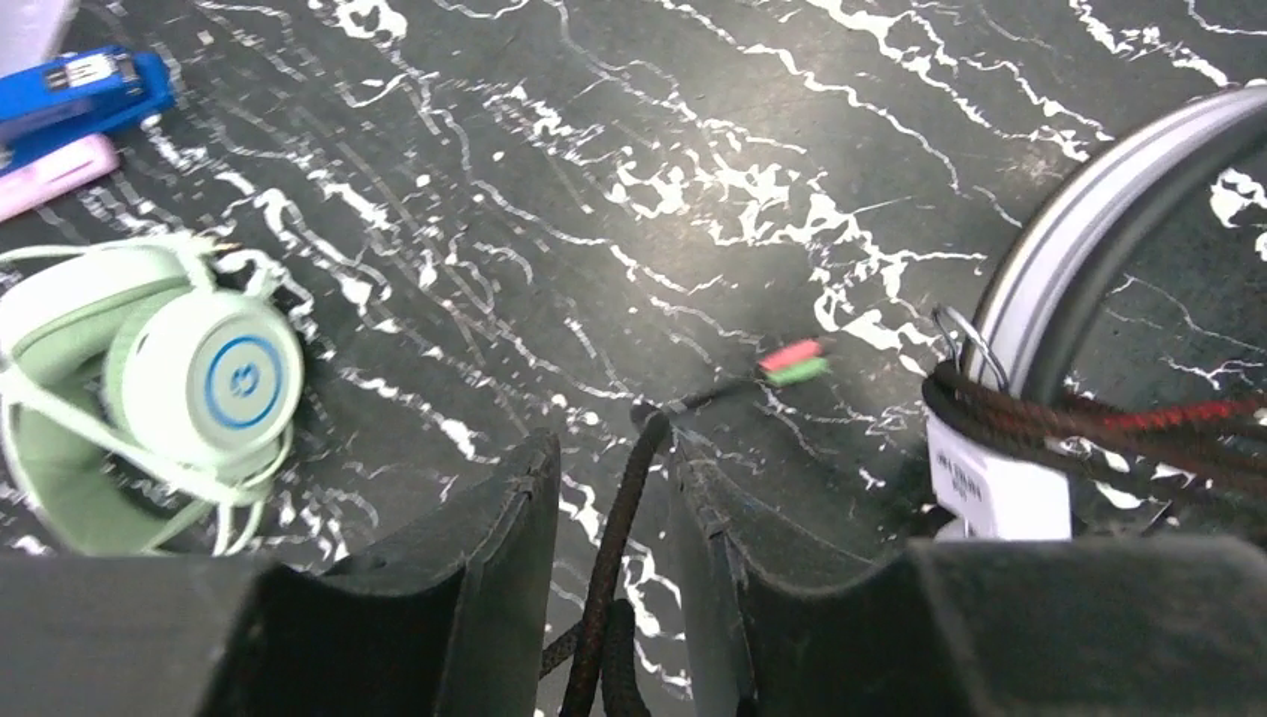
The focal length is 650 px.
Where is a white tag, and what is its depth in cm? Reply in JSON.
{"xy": [1000, 492], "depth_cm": 14.9}
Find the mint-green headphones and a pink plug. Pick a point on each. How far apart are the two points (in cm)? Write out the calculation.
Mint-green headphones: pixel (120, 317), depth ≈ 33.5 cm
Pink plug: pixel (794, 354), depth ≈ 36.3 cm
Gap across the image ≈ 36.1 cm
Depth gap = 36.3 - 33.5 = 2.8 cm
Total distance = √(gap across the image² + depth gap²) = √(36.1² + 2.8²) = 36.2 cm
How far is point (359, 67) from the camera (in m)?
0.381
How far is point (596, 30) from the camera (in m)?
0.357
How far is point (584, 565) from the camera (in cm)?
40.1
